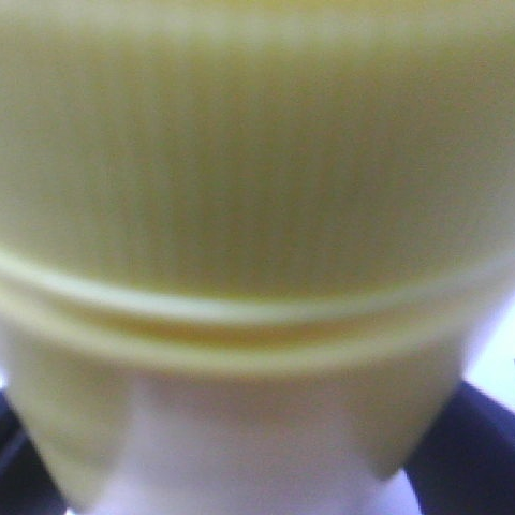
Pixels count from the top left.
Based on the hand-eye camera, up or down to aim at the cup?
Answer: Up.
